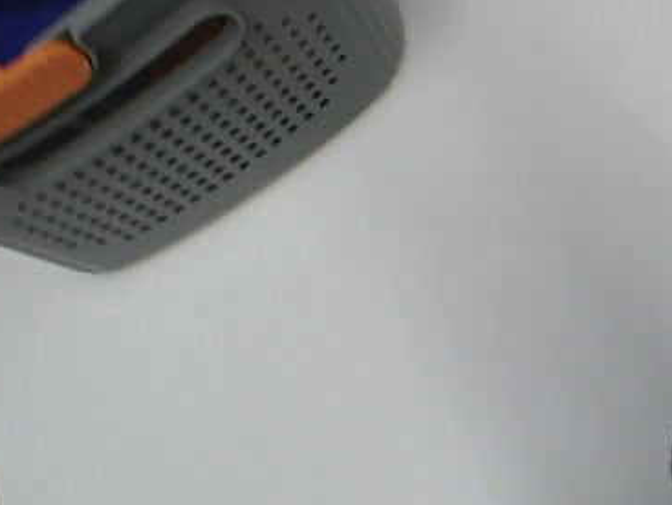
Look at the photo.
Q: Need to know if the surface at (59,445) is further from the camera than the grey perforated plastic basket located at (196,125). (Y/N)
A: Y
